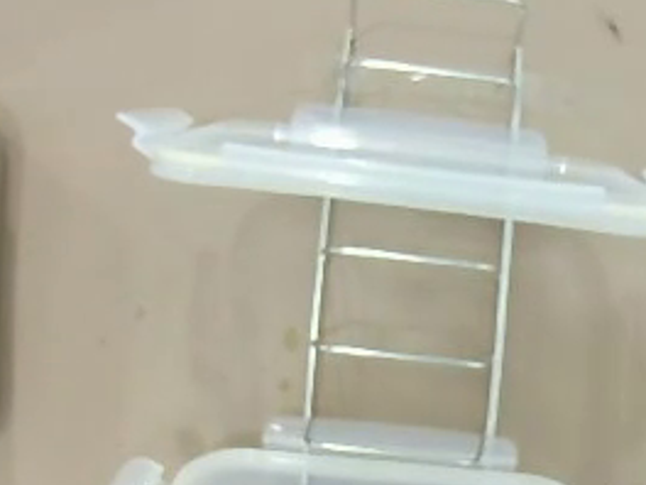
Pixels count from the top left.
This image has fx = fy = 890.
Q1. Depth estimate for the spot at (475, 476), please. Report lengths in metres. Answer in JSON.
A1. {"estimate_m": 0.418}

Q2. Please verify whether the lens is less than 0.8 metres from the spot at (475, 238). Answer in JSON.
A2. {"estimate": true}

